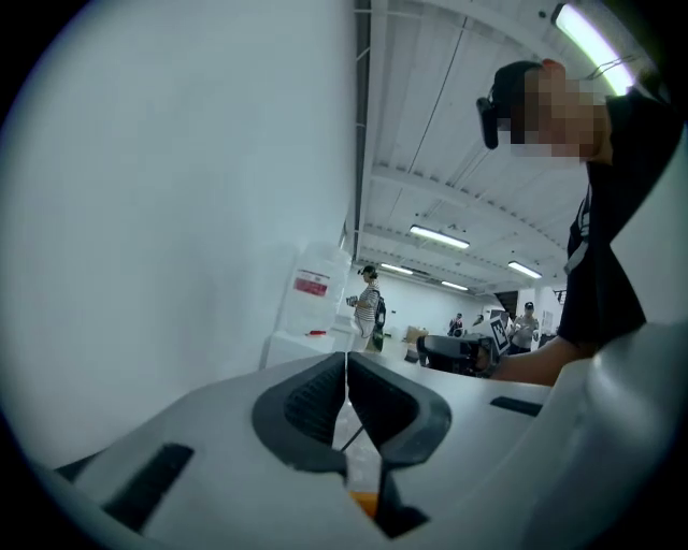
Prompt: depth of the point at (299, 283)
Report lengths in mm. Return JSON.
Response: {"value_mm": 727}

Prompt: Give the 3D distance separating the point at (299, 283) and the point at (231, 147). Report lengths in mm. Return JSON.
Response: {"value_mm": 567}

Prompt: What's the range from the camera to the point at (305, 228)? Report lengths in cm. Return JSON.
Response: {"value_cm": 87.3}

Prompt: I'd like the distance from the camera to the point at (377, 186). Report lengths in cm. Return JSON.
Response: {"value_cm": 226.3}

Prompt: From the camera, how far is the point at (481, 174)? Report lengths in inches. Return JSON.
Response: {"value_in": 54.1}

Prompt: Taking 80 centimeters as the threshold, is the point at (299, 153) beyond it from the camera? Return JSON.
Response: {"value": false}

